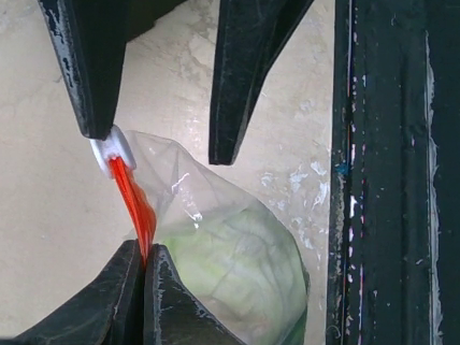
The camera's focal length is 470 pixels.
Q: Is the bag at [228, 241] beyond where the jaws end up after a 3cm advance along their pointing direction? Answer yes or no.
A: Yes
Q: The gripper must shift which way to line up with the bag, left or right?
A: Right
